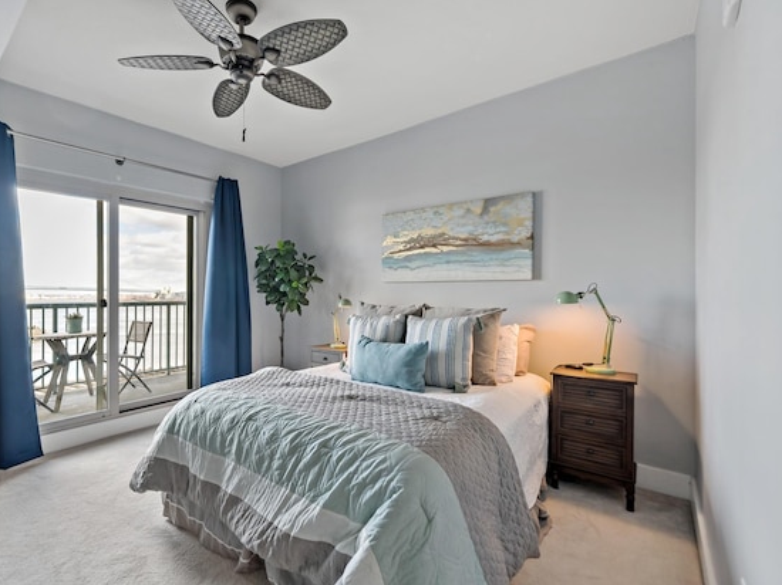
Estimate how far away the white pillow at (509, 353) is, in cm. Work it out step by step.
Edge pixels: (509, 324), (505, 383)
Physical size ≈ 38.2 cm
Size in pixels = √((509 - 505)² + (383 - 324)²) = 59 px
Focal length ≈ 400 px
Depth = focal length · physical size / size in pixels = 400 · 38.2 / 59 = 259.0 cm
